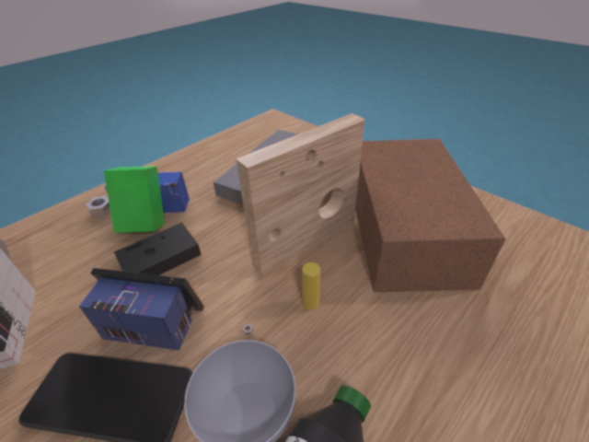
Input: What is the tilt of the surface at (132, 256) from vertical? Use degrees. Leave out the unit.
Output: 89
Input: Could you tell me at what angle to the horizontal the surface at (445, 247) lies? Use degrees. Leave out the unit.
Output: 90
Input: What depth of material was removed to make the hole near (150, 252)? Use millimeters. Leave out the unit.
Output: 3
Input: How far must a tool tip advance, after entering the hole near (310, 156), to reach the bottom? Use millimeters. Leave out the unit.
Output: 9
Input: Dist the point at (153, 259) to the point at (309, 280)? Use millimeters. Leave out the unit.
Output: 212
